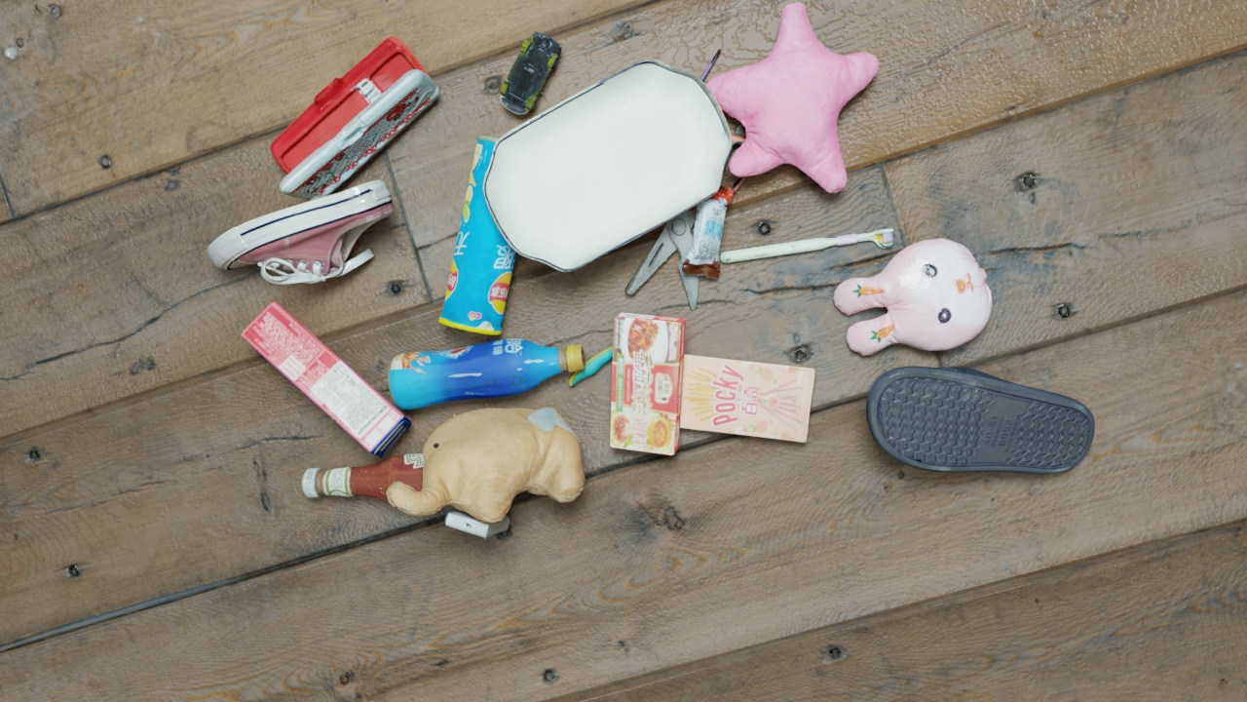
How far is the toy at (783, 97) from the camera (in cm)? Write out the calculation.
Edges: (799, 2), (800, 170)
Real size parallel to the image plane ≈ 18.0 cm
Apparent size = √((800 - 799)² + (170 - 2)²) = 168 px
Focal length ≈ 890 px
Depth = focal length · real size / apparent size = 890 · 18.0 / 168 = 95.4 cm
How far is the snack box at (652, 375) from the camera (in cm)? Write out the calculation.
Edges: (650, 315), (643, 452)
Real size parallel to the image plane ≈ 15.1 cm
Apparent size = √((650 - 643)² + (452 - 315)²) = 137 px
Depth = focal length · real size / apparent size = 890 · 15.1 / 137 = 98.1 cm
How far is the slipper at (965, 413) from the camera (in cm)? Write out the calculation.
Edges: (867, 417), (1093, 423)
Real size parallel to the image plane ≈ 24.5 cm
Apparent size = √((1093 - 867)² + (423 - 417)²) = 226 px
Depth = focal length · real size / apparent size = 890 · 24.5 / 226 = 96.5 cm
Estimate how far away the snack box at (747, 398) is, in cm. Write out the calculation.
Edges: (681, 391), (811, 405)
Real size parallel to the image plane ≈ 14.8 cm
Apparent size = √((811 - 681)² + (405 - 391)²) = 131 px
Depth = focal length · real size / apparent size = 890 · 14.8 / 131 = 100.5 cm
